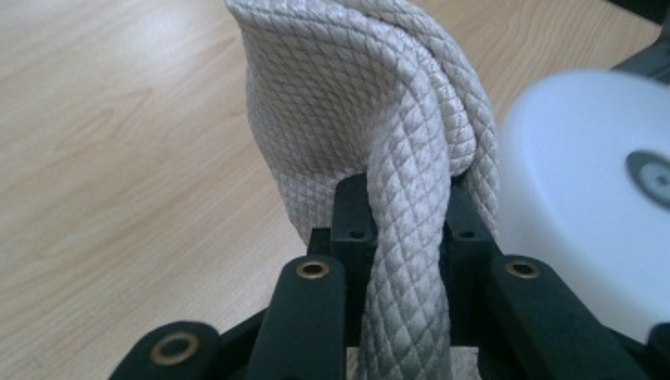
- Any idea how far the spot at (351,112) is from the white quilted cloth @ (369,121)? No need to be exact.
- Around 5 millimeters.
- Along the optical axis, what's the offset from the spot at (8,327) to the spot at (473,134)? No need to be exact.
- Around -75 millimeters.
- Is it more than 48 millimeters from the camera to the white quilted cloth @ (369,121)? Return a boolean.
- True
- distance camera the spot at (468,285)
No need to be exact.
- Around 74 millimeters.
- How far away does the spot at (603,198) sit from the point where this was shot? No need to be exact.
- Around 89 millimeters.
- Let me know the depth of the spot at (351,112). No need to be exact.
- Around 94 millimeters.
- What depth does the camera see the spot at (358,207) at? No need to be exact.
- Around 88 millimeters.
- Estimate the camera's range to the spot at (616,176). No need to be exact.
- Around 92 millimeters.
